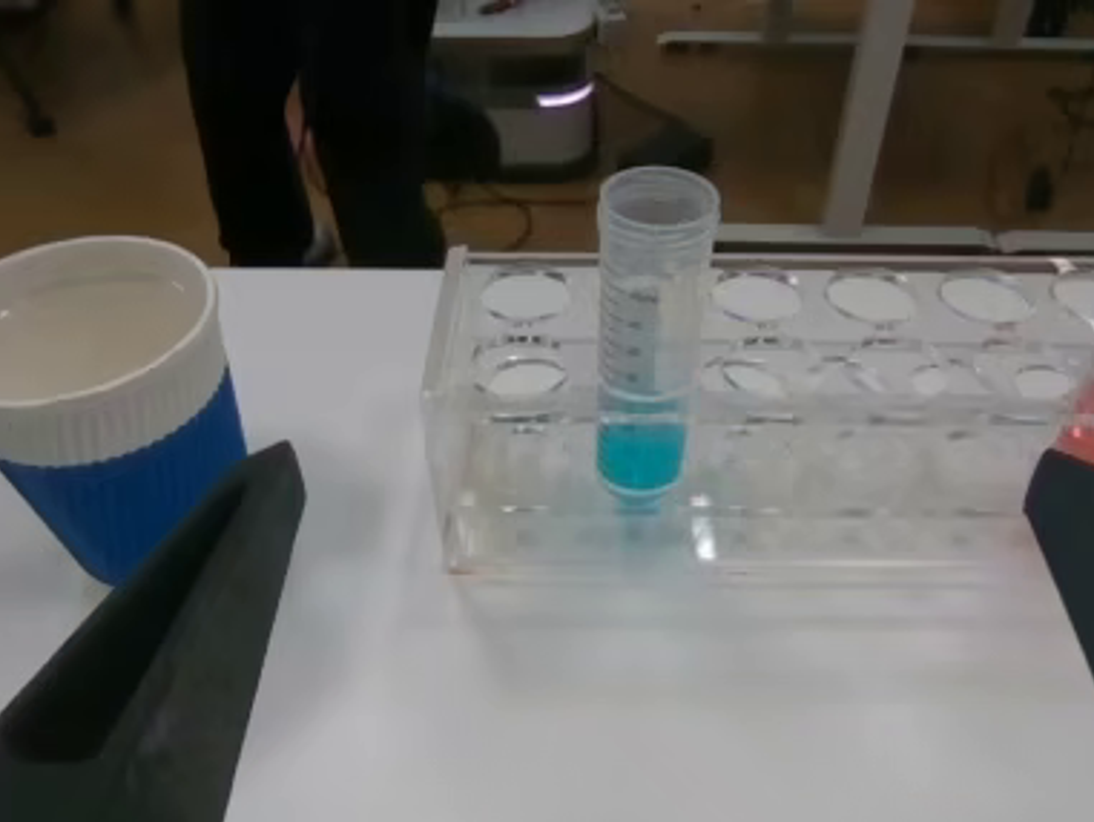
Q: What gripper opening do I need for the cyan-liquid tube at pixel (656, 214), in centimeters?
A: roughly 2.6 centimeters
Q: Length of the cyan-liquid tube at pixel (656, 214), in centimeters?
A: 9.9 centimeters end to end.
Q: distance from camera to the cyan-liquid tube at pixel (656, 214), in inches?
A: About 9.3 inches from the camera.
